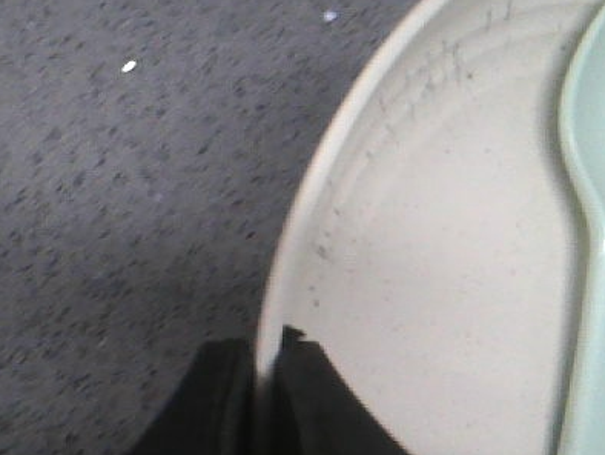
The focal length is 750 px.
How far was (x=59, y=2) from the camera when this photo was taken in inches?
10.89

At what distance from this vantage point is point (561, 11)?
0.593 feet

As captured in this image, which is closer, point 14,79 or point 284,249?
point 284,249

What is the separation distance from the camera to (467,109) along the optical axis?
0.574ft

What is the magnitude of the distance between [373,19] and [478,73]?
0.155m

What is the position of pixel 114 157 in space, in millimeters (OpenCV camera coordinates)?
(-67, -25, 265)

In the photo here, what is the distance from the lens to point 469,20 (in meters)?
0.164

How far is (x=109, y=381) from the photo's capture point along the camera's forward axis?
0.243 meters

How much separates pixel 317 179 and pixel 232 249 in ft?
0.486

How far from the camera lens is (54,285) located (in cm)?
24.6

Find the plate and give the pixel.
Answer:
(443, 283)

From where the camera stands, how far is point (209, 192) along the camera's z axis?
273 mm

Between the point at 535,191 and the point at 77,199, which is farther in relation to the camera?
the point at 77,199

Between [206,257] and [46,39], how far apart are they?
0.099 m

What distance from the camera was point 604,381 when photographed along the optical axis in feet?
0.621

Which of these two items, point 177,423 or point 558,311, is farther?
point 558,311

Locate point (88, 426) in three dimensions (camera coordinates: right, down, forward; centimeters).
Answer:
(-6.8, 6.3, 23.6)

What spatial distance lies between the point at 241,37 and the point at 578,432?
189 mm
